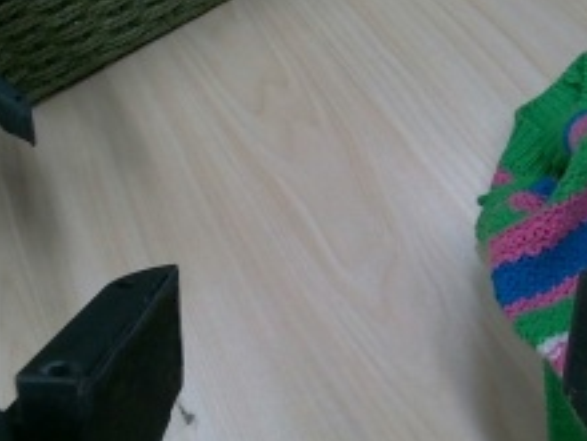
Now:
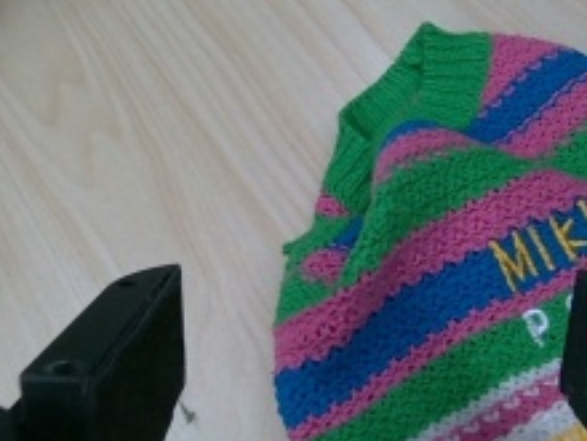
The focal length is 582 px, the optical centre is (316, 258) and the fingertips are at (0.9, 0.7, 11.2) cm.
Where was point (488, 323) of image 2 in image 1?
out of view
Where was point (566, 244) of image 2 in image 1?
out of view
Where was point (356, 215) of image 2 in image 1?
[541, 176]
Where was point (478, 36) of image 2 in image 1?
out of view
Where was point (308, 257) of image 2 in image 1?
[510, 196]
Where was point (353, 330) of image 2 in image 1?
[559, 238]
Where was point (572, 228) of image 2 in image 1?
out of view
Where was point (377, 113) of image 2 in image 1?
[542, 116]
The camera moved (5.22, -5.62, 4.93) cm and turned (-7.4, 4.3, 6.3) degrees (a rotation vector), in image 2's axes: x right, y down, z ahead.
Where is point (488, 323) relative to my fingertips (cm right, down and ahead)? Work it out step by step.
Same point in image 1: out of view, so can't triangulate
Estimated depth: about 16.3 cm
Right of the camera = (x - centre x) * depth / focal length = (488 - 316) * 16.3 / 582 = 4.8 cm
Down from the camera = (y - centre y) * depth / focal length = (323 - 258) * 16.3 / 582 = 1.8 cm
Offset = (right, down, depth) - fingertips = (4.8, 1.8, 16.3) - (0.9, 0.7, 11.2) = (3.9, 1.1, 5.1) cm
Is that point where the fingertips would close? no
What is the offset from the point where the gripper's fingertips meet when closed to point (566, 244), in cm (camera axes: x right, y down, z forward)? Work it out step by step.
Same point in image 1: out of view, so can't triangulate
Estimated depth: about 16.8 cm
Right of the camera = (x - centre x) * depth / focal length = (566 - 316) * 16.8 / 582 = 7.2 cm
Down from the camera = (y - centre y) * depth / focal length = (244 - 258) * 16.8 / 582 = -0.4 cm
Offset = (right, down, depth) - fingertips = (7.2, -0.4, 16.8) - (0.9, 0.7, 11.2) = (6.3, -1.1, 5.6) cm
Is that point where the fingertips would close? no
